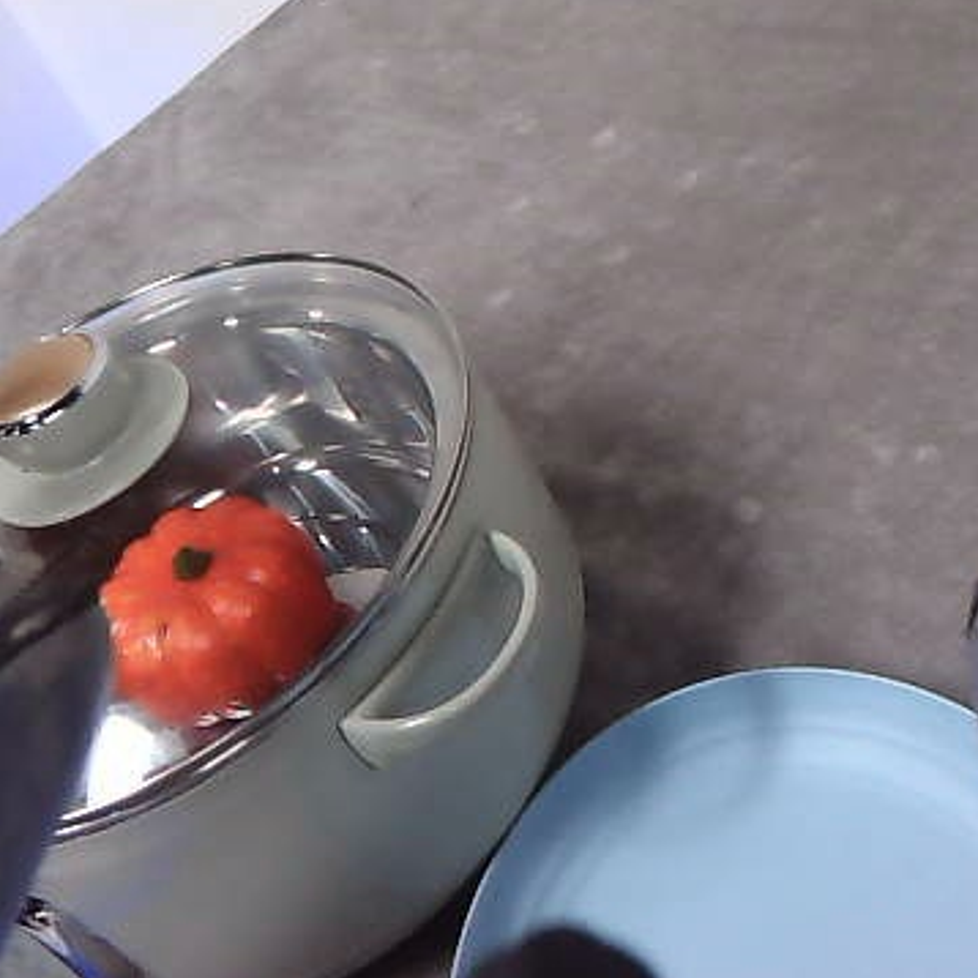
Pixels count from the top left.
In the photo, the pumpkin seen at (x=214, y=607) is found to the left of the gripper.
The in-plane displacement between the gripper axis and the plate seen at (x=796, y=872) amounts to 80 millimetres to the right and 214 millimetres down.
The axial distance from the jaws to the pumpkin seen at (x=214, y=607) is 243 millimetres.
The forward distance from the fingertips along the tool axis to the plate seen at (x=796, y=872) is 189 millimetres.
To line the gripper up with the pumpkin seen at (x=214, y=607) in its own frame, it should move 110 millimetres to the left and 151 millimetres down.
